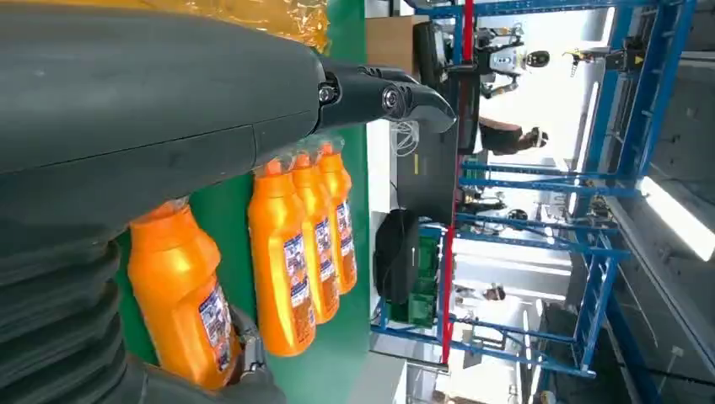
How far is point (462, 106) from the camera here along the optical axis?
1.954 m

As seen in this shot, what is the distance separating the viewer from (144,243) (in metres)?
0.267

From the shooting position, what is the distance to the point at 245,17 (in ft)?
1.386

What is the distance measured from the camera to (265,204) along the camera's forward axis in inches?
17.42

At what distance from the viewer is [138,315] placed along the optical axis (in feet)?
1.041

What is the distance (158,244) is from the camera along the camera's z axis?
268mm

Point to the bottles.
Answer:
[282, 262]
